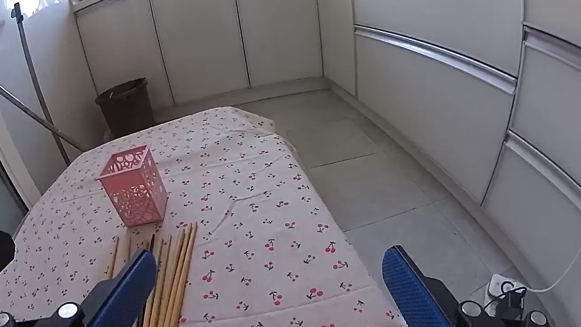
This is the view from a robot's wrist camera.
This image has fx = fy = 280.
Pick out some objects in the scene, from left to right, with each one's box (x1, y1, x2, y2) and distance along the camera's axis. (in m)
black trash bin: [96, 78, 155, 139]; 1.043 m
pink plastic basket: [97, 145, 167, 227]; 0.354 m

